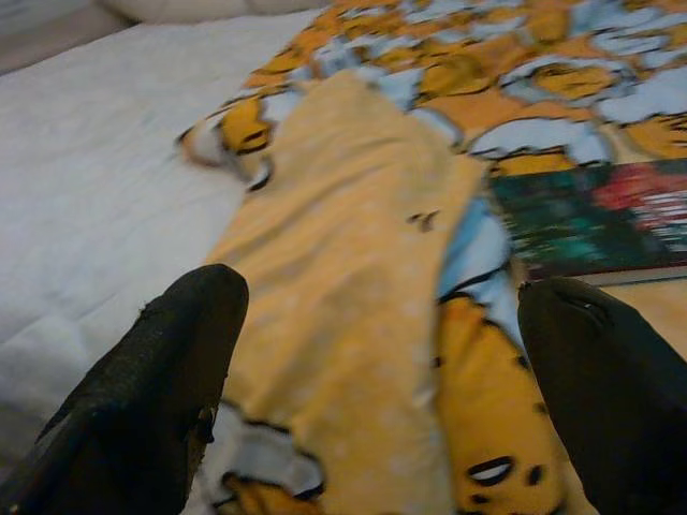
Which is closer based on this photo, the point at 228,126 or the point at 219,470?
the point at 219,470

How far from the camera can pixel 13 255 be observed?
1.542 feet

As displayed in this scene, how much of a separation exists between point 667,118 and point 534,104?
5.60 inches

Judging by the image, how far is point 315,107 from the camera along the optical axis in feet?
1.406

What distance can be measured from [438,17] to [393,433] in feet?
3.080

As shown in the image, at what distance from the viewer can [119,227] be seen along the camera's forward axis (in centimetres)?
47.8

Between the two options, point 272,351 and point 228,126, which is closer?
point 272,351

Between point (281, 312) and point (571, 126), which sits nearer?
point (281, 312)

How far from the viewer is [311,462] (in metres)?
0.309

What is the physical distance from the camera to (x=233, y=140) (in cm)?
47.4

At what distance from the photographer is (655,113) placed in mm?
494

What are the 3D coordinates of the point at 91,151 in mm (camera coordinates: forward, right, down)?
(641, -379, -161)

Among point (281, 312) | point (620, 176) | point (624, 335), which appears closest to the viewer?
point (624, 335)

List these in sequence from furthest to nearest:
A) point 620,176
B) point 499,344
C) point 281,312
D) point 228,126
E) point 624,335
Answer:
1. point 228,126
2. point 620,176
3. point 281,312
4. point 499,344
5. point 624,335

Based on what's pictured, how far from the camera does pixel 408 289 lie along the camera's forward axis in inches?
11.05

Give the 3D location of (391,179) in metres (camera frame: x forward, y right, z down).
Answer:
(0.361, 0.035, -0.066)

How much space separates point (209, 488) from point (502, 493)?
0.743 ft

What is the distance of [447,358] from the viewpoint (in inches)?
10.93

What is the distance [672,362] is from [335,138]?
368 mm

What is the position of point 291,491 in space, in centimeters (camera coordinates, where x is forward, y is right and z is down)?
(32.4, -4.2, 17.2)

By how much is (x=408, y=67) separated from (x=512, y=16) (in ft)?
1.105

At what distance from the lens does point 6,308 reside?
1.424 ft

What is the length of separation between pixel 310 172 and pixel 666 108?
42.1 centimetres
